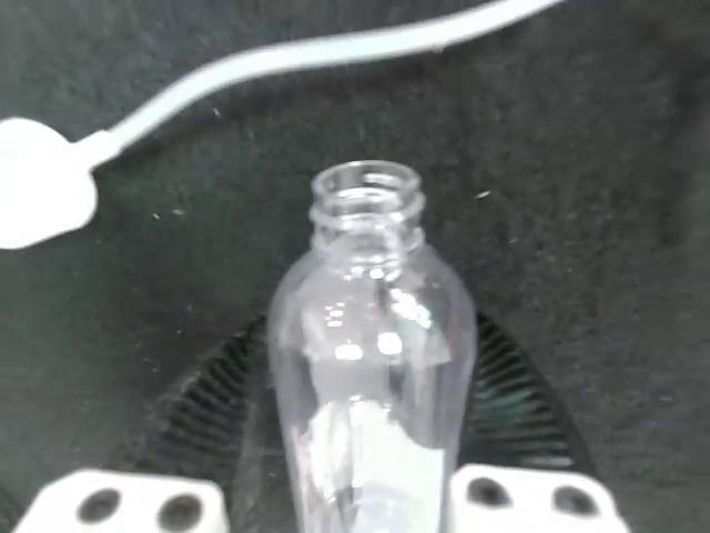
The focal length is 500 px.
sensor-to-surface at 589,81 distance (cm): 10.4
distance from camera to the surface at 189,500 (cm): 7.7
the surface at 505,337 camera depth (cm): 11.3
